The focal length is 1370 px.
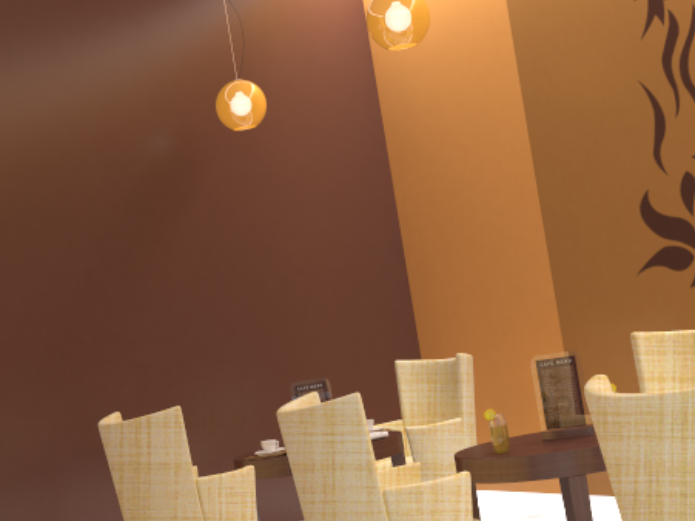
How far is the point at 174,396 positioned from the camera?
8.15 m

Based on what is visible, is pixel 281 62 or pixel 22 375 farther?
pixel 281 62

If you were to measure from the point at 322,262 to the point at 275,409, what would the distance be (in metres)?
1.01

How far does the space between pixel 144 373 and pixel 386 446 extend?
196 centimetres

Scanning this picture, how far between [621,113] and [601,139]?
0.68 ft

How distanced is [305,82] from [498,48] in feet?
4.86

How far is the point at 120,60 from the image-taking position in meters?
8.25

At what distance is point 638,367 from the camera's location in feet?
20.3

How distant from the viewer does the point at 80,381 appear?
25.6ft

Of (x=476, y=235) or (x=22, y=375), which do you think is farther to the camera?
(x=476, y=235)

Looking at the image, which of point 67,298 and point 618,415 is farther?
point 67,298

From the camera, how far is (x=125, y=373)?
7.99 metres

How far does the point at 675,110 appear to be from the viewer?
680cm

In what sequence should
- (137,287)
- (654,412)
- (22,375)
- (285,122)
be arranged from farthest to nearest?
(285,122) > (137,287) > (22,375) > (654,412)

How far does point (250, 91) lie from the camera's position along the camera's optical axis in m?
7.91

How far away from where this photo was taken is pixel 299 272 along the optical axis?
8.72m

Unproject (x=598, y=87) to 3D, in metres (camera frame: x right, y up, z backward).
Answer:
(1.31, 0.91, -7.27)

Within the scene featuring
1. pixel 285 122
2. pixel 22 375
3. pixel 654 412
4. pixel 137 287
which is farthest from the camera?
pixel 285 122

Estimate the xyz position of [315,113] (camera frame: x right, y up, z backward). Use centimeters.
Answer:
(-21, 95, -892)

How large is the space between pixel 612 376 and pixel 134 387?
2.75 m

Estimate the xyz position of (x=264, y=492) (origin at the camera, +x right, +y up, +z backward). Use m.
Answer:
(-0.52, -1.44, -8.39)

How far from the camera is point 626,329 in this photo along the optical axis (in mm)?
7289

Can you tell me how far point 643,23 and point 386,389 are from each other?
122 inches
